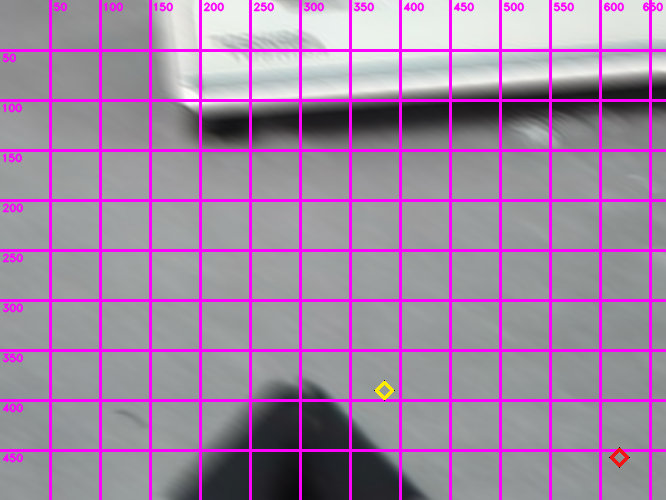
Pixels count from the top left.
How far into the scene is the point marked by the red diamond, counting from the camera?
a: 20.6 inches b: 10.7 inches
b
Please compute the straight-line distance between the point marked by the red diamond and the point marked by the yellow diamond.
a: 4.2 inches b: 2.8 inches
b
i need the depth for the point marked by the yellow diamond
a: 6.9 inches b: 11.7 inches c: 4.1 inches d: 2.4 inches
b
